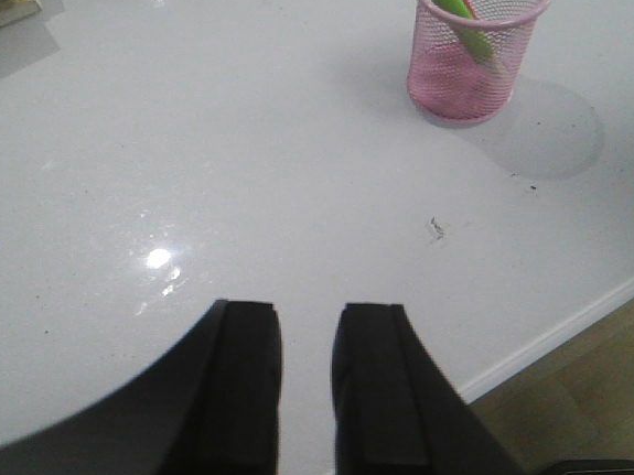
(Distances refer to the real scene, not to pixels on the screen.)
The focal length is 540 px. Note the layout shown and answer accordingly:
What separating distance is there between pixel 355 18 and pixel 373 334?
0.42 meters

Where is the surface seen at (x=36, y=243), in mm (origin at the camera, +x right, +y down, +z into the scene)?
(-201, 4, 389)

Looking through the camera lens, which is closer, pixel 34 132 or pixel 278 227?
pixel 278 227

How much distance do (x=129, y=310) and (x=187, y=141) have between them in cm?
13.9

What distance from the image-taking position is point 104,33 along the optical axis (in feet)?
1.58

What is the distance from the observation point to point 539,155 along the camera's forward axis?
391 millimetres

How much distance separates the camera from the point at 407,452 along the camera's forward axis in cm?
7.4

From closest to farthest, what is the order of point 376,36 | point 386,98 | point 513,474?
point 513,474 < point 386,98 < point 376,36

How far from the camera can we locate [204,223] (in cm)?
38.7

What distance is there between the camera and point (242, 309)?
0.11 meters

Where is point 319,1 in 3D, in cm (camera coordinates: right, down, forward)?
(0.2, -21.2, 47.9)

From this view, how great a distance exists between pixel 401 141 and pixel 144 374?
1.131 ft

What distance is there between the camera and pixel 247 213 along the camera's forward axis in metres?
0.39

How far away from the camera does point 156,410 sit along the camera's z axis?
3.01 inches

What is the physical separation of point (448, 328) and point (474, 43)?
179mm

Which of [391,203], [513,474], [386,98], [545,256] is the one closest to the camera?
[513,474]

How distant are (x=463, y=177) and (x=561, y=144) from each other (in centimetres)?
7.6

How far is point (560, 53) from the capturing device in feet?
1.42

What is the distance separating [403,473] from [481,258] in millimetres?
305

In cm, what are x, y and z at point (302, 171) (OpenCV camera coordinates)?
(-1.1, -4.9, 40.1)

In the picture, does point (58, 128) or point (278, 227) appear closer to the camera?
point (278, 227)

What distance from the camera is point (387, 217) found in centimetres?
37.8

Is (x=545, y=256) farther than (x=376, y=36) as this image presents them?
No
